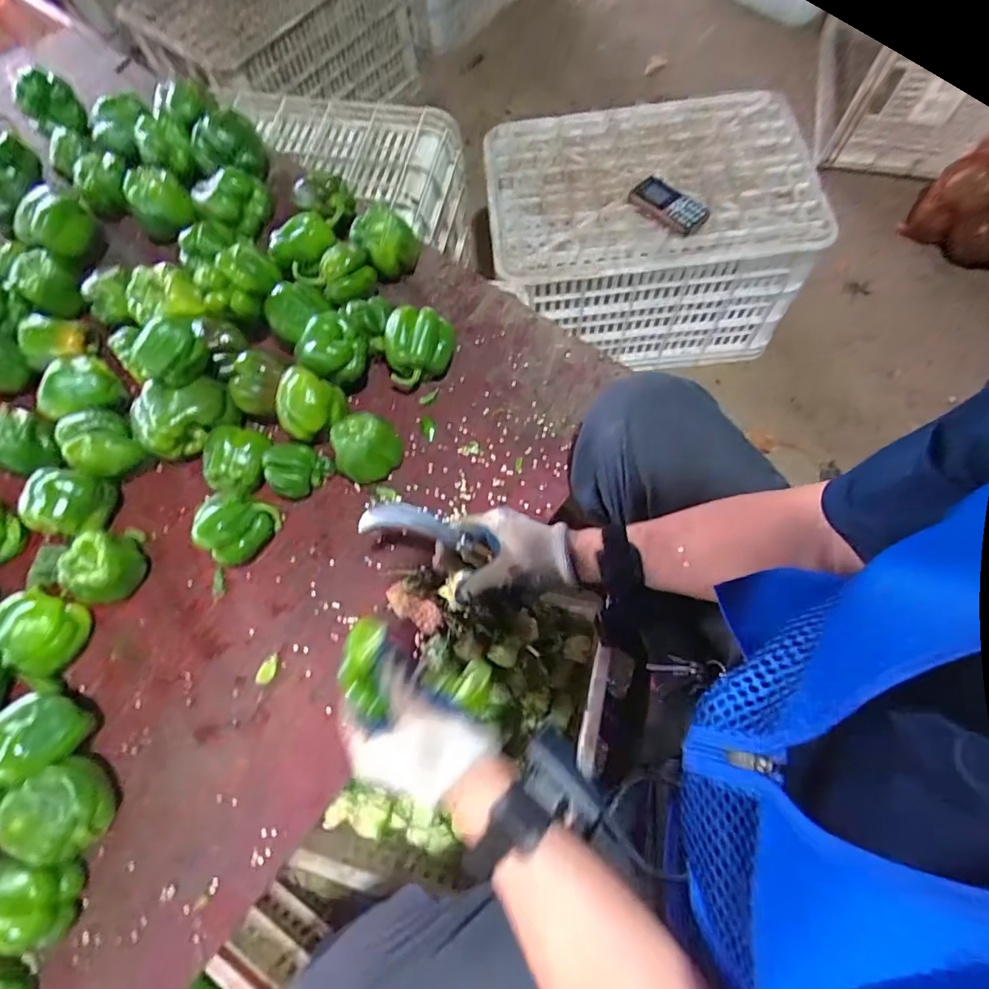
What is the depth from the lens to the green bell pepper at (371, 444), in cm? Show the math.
Opposite edges: (329, 446), (404, 446)
Actual size parallel to the image plane ≈ 8.5 cm
Size in pixels = 404 − 329 = 75 px
Focal length ≈ 530 px
Depth = focal length × actual size ÷ size in pixels = 530 × 8.5 ÷ 75 = 60.1 cm
